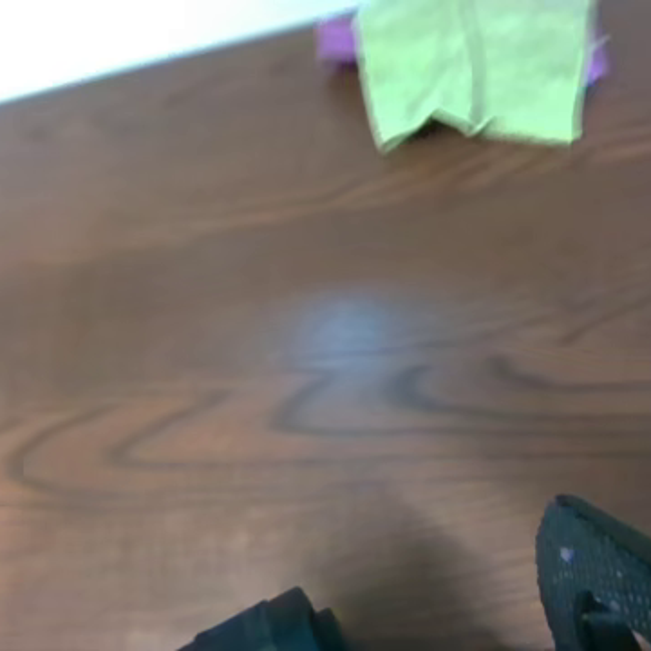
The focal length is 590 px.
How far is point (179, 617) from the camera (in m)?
0.40
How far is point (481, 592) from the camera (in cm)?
36.4
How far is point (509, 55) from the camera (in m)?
0.57
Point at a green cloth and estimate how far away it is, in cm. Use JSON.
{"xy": [469, 62], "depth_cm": 56.5}
